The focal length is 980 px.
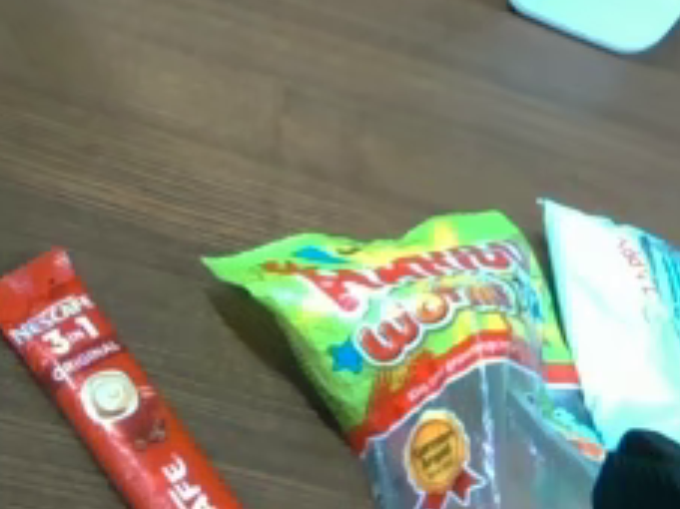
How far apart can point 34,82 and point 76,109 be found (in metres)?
0.021

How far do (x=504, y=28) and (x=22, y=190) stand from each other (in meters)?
0.296

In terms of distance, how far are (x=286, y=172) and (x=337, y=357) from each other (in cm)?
10.3

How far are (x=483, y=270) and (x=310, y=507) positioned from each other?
0.335ft

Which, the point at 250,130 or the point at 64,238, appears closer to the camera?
the point at 64,238

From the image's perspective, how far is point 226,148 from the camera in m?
0.394

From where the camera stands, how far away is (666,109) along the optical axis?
551mm

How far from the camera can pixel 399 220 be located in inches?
16.30

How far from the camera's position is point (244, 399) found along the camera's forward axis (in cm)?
33.0

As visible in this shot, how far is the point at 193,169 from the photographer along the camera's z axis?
38.0 cm

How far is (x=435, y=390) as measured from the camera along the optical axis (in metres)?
0.322

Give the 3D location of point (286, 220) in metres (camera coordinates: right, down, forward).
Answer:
(-0.022, -0.014, 0.386)

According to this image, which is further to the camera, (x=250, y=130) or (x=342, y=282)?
(x=250, y=130)

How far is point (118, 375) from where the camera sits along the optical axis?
29.8 cm

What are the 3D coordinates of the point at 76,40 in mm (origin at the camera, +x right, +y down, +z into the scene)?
(-109, -90, 393)

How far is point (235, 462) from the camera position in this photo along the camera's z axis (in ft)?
1.035

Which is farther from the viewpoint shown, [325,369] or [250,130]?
[250,130]

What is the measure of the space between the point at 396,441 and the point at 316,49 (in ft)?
0.673

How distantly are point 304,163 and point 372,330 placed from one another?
107 mm

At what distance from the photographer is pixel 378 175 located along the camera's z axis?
1.392ft

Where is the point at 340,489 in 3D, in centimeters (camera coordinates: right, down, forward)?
(-0.2, 7.4, 32.8)
